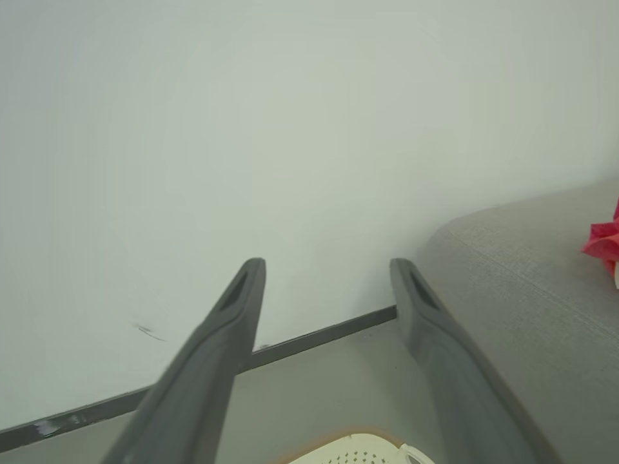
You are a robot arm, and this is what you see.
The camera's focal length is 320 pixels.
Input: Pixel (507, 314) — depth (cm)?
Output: Looks like 42.7 centimetres.
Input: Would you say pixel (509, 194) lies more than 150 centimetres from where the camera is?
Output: No.
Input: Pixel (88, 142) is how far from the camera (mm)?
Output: About 411 millimetres.
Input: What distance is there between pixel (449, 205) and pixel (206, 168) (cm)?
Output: Close to 56.1 centimetres.
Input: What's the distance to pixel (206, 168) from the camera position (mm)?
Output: That's 484 millimetres.
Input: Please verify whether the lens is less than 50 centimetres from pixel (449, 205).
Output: No.
